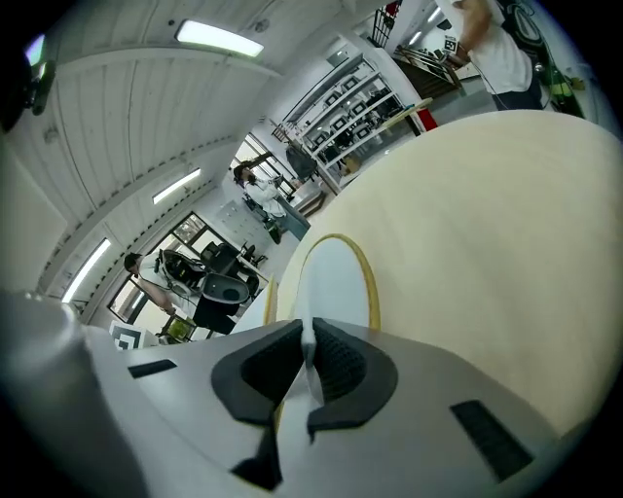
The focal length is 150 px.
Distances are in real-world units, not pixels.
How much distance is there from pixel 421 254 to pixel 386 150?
330.6cm

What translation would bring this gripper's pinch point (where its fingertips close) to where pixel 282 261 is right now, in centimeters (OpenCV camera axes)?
(-55.4, 28.3, 306.4)

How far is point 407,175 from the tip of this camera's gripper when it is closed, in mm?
480

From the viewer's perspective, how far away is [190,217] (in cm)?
381.5

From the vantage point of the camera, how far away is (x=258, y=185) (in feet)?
6.40

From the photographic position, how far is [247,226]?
453.1 centimetres

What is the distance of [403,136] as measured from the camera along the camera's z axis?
231.6cm

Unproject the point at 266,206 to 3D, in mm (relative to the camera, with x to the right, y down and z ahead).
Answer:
(-596, -551, 2003)

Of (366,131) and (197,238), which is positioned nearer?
(366,131)

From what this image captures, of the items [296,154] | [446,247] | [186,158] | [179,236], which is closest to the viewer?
[446,247]

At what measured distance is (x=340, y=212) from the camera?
525 millimetres

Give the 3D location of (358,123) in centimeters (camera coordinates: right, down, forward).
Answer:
(96.9, -237.4, 228.7)

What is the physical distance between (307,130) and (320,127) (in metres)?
0.33

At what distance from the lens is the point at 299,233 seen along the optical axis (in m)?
2.19

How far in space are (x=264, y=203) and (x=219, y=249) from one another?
865 millimetres

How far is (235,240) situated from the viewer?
4141 millimetres

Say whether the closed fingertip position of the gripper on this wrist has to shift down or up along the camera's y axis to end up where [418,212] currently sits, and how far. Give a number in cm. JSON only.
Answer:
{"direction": "up", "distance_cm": 12.4}

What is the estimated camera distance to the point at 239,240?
4.23 metres

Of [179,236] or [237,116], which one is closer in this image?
[237,116]

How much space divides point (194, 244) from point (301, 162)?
158.44 inches

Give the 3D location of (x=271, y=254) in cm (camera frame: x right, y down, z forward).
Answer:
(-102.8, 23.7, 397.6)

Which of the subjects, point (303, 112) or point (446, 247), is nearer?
point (446, 247)

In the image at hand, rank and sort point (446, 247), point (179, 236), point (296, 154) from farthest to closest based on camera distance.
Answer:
point (179, 236)
point (296, 154)
point (446, 247)

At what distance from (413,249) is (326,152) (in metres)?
3.29

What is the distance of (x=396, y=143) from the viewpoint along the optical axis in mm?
2368

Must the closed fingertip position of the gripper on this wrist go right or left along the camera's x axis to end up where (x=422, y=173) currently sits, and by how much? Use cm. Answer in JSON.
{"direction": "right", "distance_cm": 32.2}

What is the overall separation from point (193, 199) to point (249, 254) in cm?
256.9
